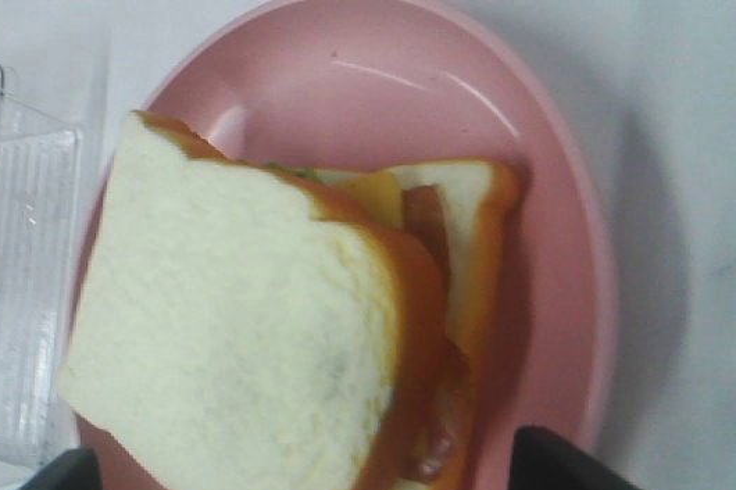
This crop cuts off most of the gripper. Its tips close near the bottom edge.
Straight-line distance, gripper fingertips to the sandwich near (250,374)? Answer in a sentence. Measured at the fingertips, my distance to the sandwich near (250,374) is 7 cm.
